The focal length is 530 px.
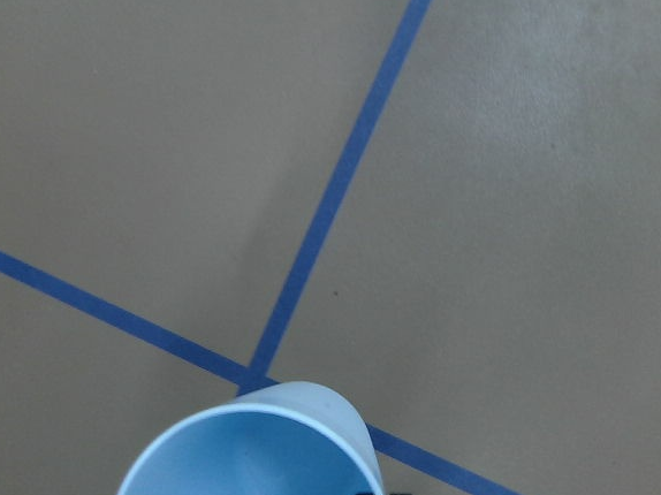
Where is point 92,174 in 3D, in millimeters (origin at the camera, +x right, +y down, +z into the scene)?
(-123, -38, 276)

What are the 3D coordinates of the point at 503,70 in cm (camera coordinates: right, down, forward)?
(8.6, -8.8, 26.0)

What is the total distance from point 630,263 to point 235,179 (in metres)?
0.197

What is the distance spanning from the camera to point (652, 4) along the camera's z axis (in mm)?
254

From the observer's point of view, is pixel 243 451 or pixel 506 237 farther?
pixel 506 237

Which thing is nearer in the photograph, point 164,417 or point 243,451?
point 243,451

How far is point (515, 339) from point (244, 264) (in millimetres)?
137

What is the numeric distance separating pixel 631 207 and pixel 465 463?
14.6 cm

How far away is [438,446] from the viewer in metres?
0.258

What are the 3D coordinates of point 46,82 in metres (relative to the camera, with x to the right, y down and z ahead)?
(-0.150, -0.088, 0.281)

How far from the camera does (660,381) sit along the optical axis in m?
0.250

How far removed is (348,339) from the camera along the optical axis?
0.862 ft

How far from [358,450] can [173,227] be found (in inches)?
6.16

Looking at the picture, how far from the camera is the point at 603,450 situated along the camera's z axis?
25.1 cm

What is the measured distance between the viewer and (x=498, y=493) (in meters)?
0.255

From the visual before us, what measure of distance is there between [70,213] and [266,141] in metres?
0.109

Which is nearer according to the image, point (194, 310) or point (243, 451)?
point (243, 451)

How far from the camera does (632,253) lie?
9.93 inches

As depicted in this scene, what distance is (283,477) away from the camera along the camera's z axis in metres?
0.227

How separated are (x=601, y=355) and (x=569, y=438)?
4.2 cm

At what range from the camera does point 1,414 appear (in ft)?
0.910
